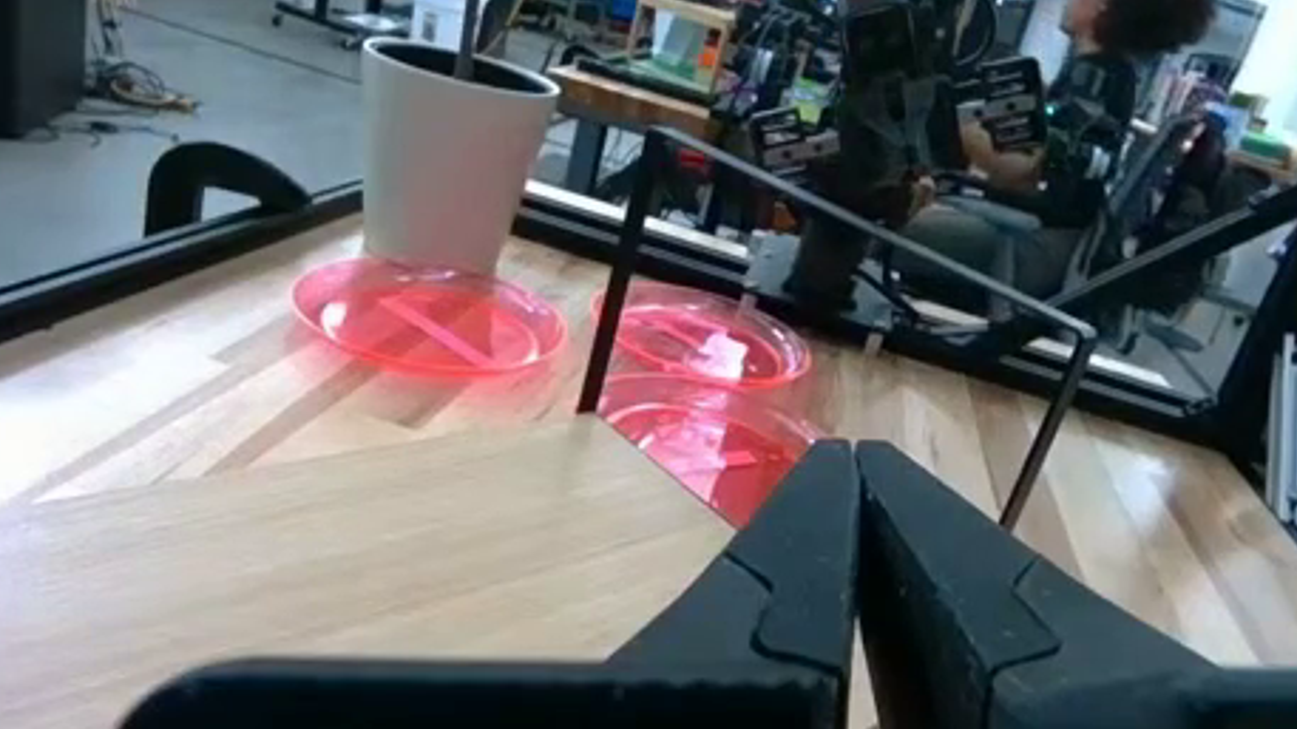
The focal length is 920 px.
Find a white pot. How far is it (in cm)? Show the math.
Position in the image: (452, 129)
Edges: (368, 143), (523, 179)
Apparent size = √((523 − 368)² + (179 − 143)²) = 159 px
True size ≈ 10.2 cm
Depth = focal length × true size ÷ apparent size = 920 × 10.2 ÷ 159 = 59.0 cm
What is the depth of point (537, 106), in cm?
63.1
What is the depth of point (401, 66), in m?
0.579
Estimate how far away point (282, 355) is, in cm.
48.6
